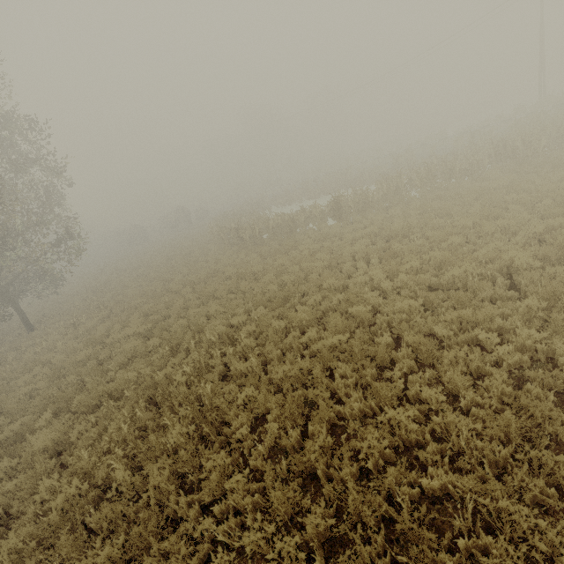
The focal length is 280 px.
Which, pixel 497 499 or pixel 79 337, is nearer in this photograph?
pixel 497 499

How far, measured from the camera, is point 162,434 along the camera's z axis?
6.41m

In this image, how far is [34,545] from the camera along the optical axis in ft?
16.5

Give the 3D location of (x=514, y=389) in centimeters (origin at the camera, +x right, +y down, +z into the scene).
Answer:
(420, 194, 511)

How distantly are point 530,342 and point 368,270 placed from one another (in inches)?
226

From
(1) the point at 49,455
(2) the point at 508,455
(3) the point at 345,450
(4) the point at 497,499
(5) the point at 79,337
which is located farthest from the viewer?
(5) the point at 79,337

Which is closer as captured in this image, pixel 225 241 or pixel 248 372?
pixel 248 372

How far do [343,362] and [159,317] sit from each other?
9.72 m

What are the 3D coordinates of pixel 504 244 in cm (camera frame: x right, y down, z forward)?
(727, -122, 921)

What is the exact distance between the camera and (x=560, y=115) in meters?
20.0

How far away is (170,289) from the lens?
17188mm

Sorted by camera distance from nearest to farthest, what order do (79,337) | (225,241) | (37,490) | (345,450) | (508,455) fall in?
1. (508,455)
2. (345,450)
3. (37,490)
4. (79,337)
5. (225,241)

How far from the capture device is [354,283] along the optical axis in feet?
33.3

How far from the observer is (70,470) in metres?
5.95

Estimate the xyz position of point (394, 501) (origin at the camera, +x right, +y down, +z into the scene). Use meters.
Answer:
(1.52, 2.97, 3.80)

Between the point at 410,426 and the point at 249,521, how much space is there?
2950 millimetres

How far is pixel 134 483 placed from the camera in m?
5.52

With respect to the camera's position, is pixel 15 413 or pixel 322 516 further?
pixel 15 413

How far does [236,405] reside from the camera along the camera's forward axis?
6.95 metres

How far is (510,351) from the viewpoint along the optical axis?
5.59 m
